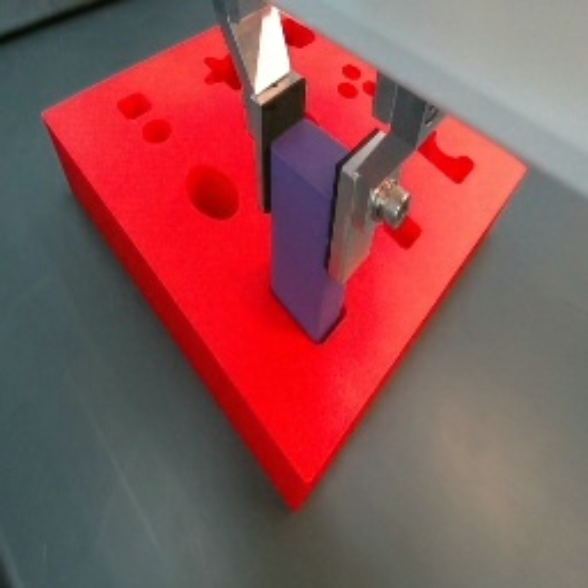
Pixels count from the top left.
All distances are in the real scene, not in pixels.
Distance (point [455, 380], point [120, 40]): 37.5 centimetres
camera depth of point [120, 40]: 35.0 centimetres
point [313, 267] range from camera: 14.3 centimetres
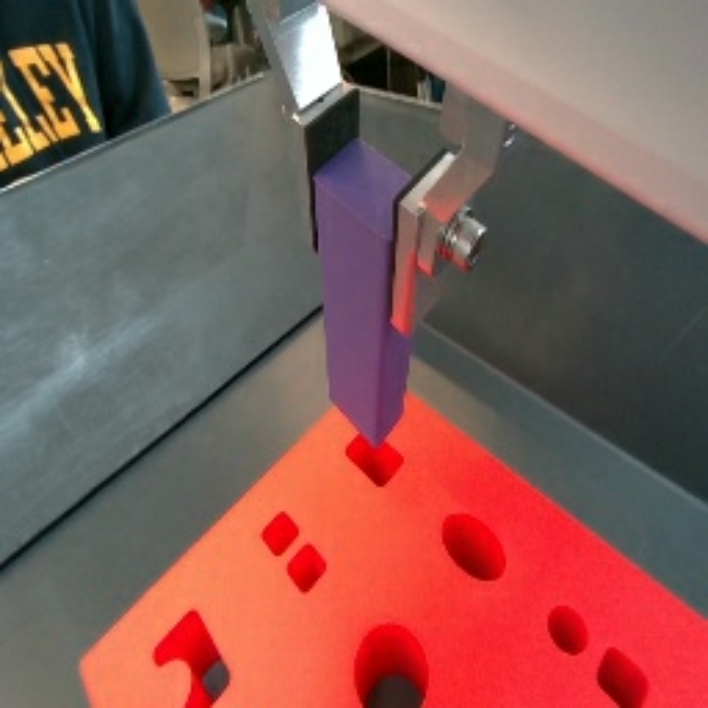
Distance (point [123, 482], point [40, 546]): 6.5 centimetres
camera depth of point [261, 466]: 35.0 centimetres
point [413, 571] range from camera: 23.3 centimetres
